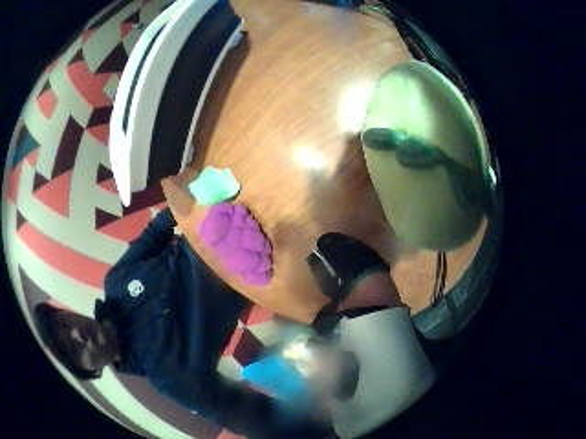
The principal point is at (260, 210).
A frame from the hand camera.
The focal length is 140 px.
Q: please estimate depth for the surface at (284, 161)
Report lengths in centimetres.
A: 15.4
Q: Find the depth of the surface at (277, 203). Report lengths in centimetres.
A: 17.4
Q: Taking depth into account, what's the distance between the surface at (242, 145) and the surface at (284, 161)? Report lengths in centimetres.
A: 6.2
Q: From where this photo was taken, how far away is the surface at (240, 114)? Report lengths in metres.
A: 0.162
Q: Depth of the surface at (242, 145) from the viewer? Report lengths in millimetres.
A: 175
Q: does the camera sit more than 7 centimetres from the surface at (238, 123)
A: yes
